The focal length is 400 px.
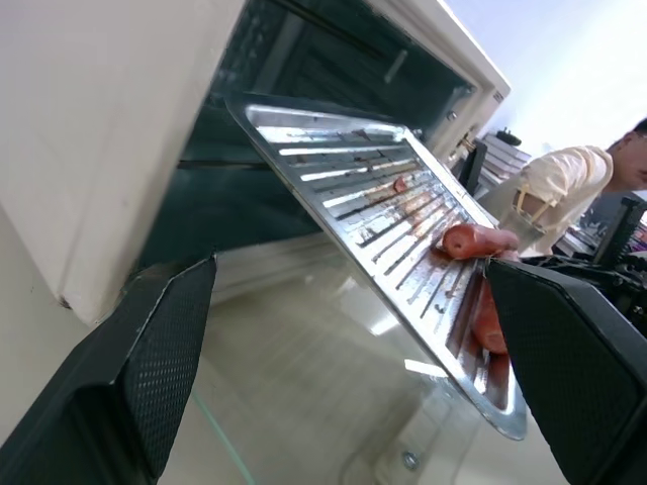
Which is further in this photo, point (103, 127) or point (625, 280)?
point (625, 280)

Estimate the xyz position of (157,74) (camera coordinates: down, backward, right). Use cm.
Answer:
(-5.1, -11.9, -5.0)

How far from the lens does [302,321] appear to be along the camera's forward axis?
269 mm

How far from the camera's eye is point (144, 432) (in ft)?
0.20

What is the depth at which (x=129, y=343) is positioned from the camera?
0.06 meters

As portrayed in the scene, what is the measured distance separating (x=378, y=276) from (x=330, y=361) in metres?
0.13

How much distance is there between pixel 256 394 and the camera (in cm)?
20.9

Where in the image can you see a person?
(567,182)

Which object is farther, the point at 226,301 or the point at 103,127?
the point at 226,301

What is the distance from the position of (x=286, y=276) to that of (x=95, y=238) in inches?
6.08

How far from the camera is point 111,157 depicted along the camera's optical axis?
139mm

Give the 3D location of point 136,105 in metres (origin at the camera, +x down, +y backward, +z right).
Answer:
(-0.044, -0.127, -0.059)

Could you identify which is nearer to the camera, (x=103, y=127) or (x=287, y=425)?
(x=103, y=127)

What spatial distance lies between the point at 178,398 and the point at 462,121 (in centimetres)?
33.8

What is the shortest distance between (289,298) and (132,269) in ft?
0.42

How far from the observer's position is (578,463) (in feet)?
0.22

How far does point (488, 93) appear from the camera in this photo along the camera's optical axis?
0.33 meters

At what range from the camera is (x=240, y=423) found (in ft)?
0.63
